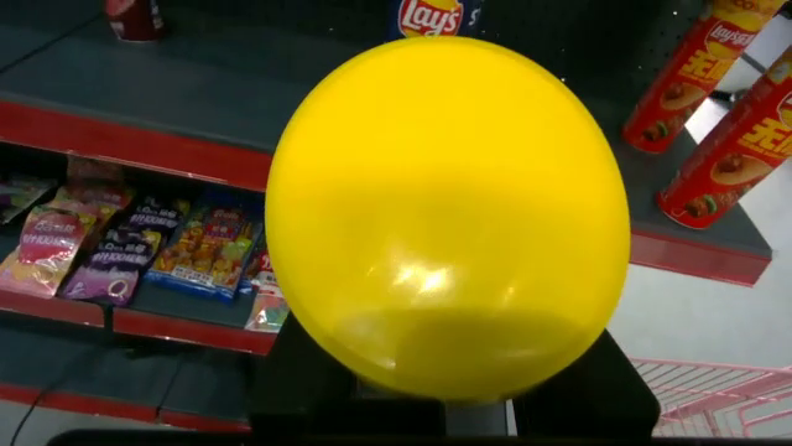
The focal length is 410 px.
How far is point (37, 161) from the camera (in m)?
0.875
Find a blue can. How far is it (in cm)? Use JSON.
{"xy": [436, 22], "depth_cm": 31.1}
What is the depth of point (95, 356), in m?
1.001
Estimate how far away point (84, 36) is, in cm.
52.2
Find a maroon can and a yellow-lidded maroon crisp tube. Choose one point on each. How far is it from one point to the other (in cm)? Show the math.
Maroon can: pixel (141, 31), depth ~ 51.5 cm
Yellow-lidded maroon crisp tube: pixel (733, 19), depth ~ 46.1 cm
Gap across the image ~ 70.2 cm
Depth gap = 51.5 - 46.1 = 5.4 cm
Distance = sqrt(gap across the image**2 + depth gap**2) = sqrt(70.2**2 + 5.4**2) = 70.4 cm
